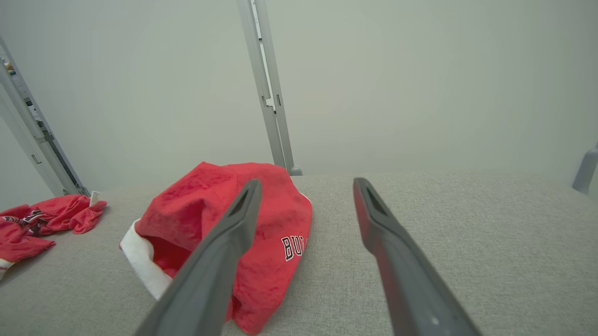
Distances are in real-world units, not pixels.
Going straight from point [443, 53] to point [230, 265] covers 77 cm.
Along the camera's viewing axis, point [57, 50] is 83 cm out.
The distance between the lens and point [230, 265] is 8 cm.
A straight line from point [57, 50] to point [532, 323] would be 141 cm long.
The distance between the lens and point [481, 129] is 69 cm.
From the viewpoint of this photo, point [95, 230] is 42 cm away.
The estimated depth of point [532, 323] from the camera is 18 cm.
